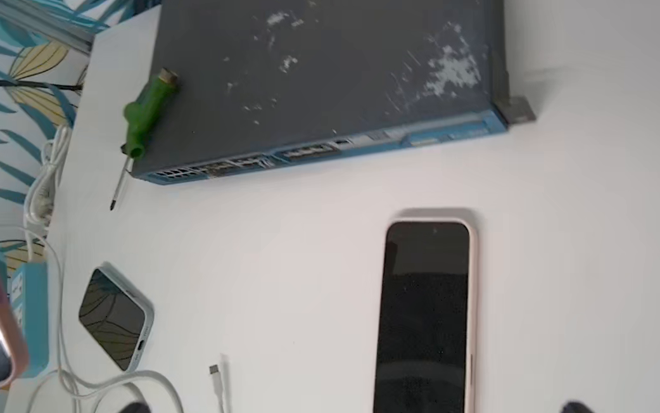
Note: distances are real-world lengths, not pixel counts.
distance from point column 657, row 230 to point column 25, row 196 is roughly 91.4 centimetres
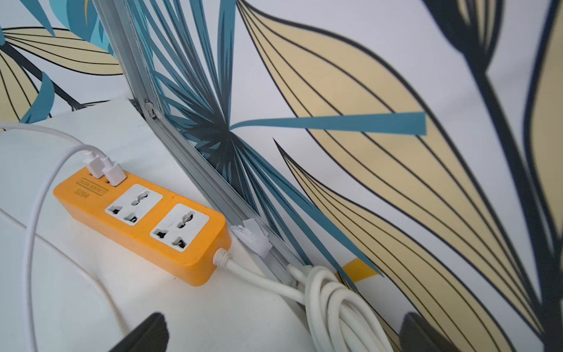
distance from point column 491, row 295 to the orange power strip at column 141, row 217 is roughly 22.5 centimetres
